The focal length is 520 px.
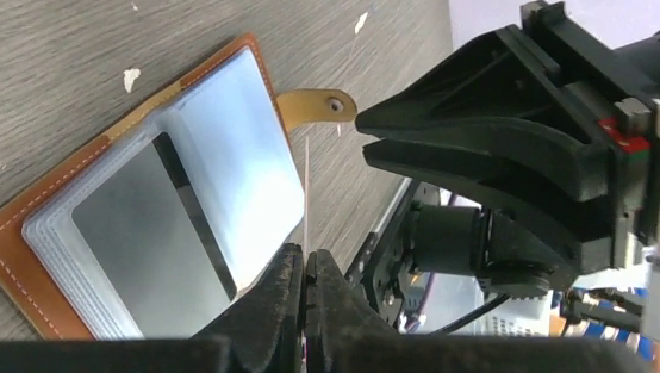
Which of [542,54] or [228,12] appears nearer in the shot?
[542,54]

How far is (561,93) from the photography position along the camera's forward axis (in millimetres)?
203

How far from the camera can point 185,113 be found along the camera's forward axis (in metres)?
0.202

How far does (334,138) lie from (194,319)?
177mm

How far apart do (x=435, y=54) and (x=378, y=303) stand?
0.307 metres

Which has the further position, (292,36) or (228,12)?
(292,36)

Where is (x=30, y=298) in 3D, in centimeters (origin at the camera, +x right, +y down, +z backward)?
(-9.1, 3.4, -15.1)

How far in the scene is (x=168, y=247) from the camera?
192 mm

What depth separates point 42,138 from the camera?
6.28 inches

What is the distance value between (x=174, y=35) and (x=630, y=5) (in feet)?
1.857

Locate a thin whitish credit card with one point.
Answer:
(307, 190)

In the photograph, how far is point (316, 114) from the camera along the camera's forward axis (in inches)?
11.27

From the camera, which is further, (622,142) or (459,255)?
(459,255)

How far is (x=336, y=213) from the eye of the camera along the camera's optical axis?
356 millimetres

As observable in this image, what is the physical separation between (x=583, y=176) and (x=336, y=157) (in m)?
0.196

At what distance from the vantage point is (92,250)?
16.1 cm

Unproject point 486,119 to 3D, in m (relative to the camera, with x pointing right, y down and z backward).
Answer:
(0.062, -0.027, -0.208)

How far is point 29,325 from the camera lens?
0.515ft
